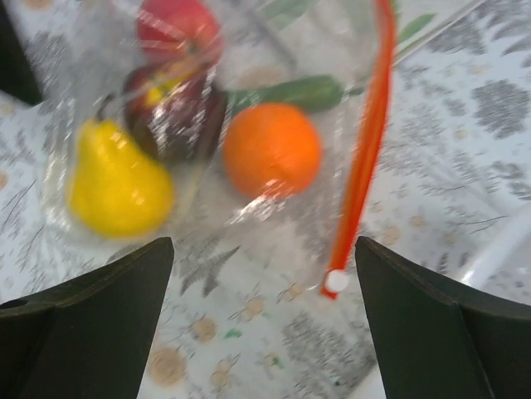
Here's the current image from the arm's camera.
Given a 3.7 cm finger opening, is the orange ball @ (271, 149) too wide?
Yes.
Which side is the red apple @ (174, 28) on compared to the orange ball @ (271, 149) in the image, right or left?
left
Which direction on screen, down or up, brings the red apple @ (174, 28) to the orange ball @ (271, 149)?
down
